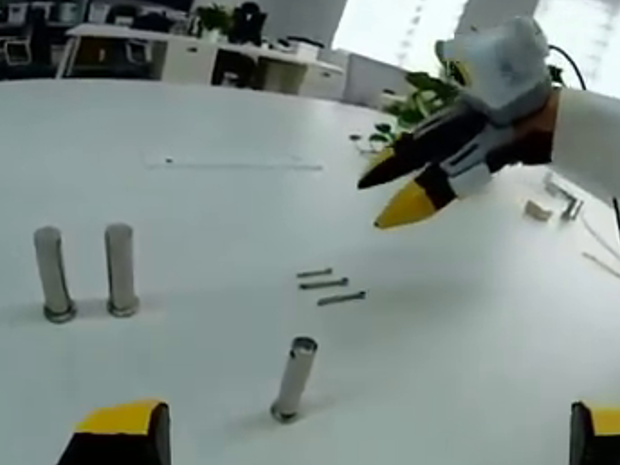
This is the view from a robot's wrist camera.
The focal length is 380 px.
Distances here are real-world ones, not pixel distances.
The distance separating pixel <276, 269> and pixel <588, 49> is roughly 269.8 cm.
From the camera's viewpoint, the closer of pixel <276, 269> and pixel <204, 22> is pixel <276, 269>.
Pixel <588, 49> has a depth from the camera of 183.1 cm.
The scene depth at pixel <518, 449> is 21.7 cm.
